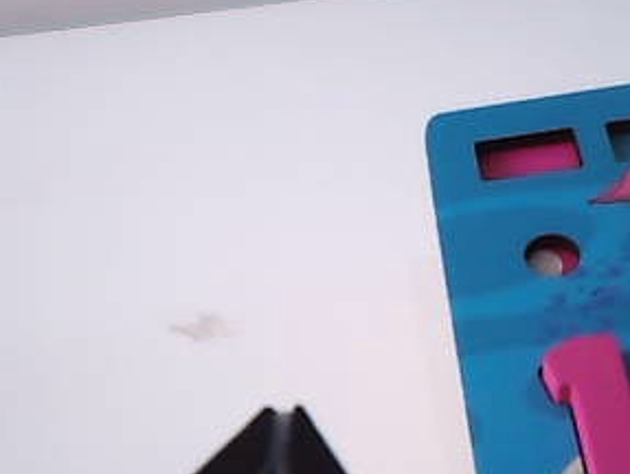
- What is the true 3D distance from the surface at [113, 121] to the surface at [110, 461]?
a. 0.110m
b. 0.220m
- b. 0.220m
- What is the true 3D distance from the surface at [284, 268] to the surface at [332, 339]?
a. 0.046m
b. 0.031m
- a. 0.046m
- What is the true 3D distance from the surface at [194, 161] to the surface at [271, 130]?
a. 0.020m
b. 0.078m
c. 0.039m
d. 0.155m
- c. 0.039m
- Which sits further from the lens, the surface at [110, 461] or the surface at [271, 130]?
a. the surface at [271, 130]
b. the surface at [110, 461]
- a. the surface at [271, 130]
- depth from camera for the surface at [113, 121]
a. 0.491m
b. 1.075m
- a. 0.491m
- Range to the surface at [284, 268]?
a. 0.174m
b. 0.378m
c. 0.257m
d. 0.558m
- b. 0.378m
